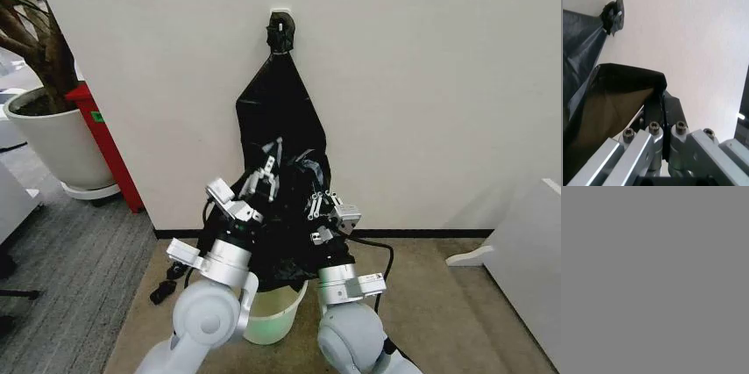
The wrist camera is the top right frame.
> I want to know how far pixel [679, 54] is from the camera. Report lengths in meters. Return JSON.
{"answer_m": 0.652}
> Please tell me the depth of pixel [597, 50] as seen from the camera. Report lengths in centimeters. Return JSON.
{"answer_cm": 35.0}
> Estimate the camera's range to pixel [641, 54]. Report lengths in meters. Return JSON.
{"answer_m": 0.498}
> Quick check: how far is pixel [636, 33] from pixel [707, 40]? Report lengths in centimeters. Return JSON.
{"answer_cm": 50.4}
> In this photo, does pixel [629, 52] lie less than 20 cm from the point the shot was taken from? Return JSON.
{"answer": false}
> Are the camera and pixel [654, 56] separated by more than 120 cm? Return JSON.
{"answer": false}
